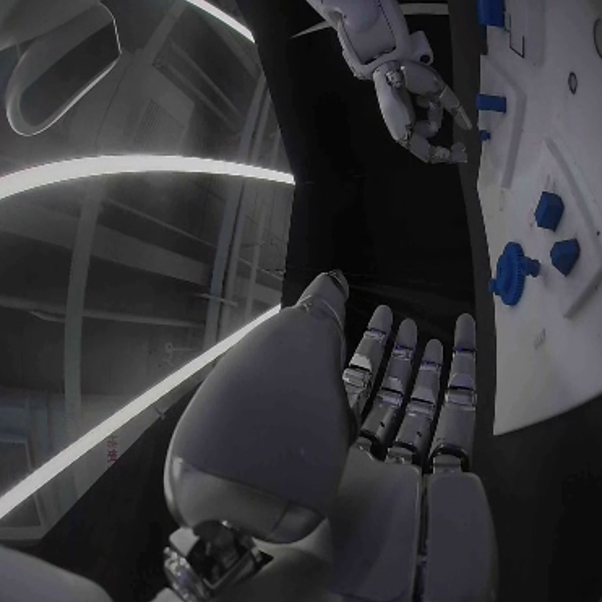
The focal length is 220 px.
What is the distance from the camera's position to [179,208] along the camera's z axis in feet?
6.665

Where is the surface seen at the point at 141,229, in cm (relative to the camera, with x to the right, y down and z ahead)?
(-149.7, -55.4, 174.2)

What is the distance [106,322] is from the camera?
63.34 inches

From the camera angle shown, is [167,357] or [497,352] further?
[167,357]

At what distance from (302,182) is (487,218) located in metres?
1.575

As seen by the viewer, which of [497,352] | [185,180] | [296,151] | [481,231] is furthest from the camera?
[185,180]

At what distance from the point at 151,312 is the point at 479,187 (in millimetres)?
2556

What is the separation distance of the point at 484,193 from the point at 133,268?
2.418 metres

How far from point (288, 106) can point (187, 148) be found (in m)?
1.458

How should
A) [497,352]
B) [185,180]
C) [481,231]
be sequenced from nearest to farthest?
[497,352], [481,231], [185,180]

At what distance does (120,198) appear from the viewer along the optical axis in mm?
1506

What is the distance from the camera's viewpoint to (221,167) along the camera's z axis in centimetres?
154.8

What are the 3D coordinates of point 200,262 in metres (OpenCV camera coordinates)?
(-1.145, -0.362, 2.365)

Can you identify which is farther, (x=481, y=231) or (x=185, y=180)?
(x=185, y=180)

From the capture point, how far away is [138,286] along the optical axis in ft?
6.030

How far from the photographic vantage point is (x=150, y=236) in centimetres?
182.1

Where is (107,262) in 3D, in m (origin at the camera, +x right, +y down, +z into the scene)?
(-1.727, -0.301, 1.533)

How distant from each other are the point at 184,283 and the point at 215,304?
15.95 inches

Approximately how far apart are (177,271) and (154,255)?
11.69 inches

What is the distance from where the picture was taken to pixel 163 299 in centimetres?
209.6

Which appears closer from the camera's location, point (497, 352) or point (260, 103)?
point (497, 352)

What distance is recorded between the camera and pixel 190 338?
7.976ft

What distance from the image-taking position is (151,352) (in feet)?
6.838
